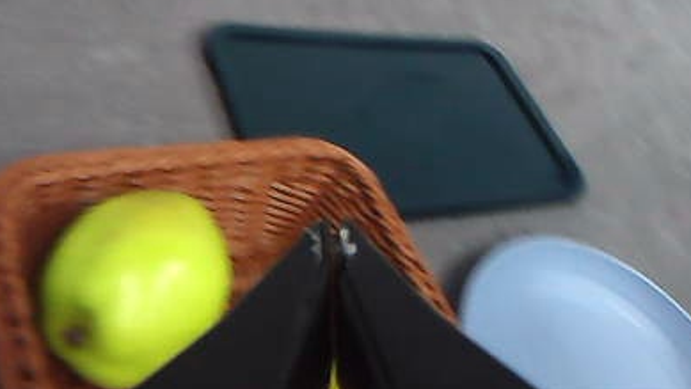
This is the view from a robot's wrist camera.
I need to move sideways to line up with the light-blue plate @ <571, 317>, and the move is six inches right.
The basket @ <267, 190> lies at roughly sixteen inches from the camera.
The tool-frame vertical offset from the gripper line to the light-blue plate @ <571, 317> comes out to nine inches down.
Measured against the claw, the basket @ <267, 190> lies left.
